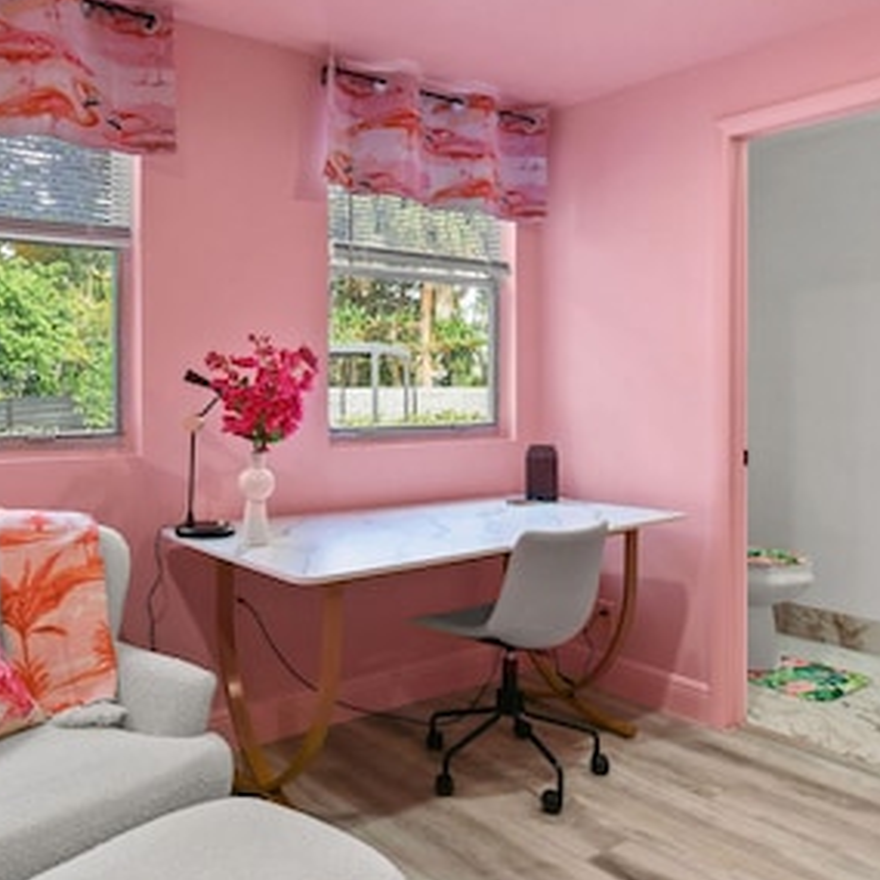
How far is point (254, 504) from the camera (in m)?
2.736
